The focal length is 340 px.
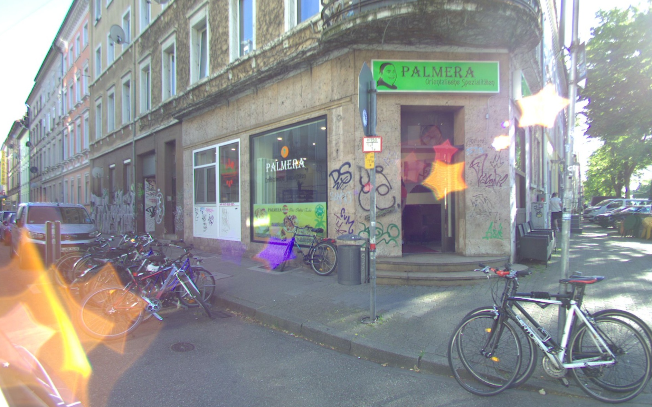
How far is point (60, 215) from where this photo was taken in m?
10.9

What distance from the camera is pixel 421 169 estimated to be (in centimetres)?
1076

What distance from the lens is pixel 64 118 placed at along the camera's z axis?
26143 millimetres

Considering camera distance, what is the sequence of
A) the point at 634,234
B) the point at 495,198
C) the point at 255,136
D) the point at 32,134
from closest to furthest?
the point at 495,198 < the point at 255,136 < the point at 634,234 < the point at 32,134

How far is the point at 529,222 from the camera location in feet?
29.1

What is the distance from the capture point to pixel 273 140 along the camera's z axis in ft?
30.6

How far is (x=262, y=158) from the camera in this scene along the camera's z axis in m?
9.05

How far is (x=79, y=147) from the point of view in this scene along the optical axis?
78.3 ft

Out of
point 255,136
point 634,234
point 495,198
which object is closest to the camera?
point 495,198

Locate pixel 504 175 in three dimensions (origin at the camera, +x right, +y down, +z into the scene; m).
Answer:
(3.51, -0.54, 6.86)

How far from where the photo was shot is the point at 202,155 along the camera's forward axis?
11524 millimetres

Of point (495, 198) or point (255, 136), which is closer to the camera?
point (495, 198)

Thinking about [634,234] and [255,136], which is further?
[634,234]

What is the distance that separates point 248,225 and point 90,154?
17.5 metres

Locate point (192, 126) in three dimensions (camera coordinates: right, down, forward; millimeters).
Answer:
(-4367, -2441, 11217)

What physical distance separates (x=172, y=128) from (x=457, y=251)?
35.0 feet

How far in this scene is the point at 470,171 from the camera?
22.3 feet

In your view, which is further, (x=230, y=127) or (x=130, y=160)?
(x=130, y=160)

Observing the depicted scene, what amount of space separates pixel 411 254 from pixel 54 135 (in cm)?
3497

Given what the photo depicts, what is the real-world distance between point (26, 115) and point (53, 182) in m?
22.3

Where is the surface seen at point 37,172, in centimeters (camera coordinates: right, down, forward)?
(-3125, -331, 3673)

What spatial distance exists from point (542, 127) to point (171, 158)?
14.6 metres

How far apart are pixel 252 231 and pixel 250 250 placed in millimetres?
480
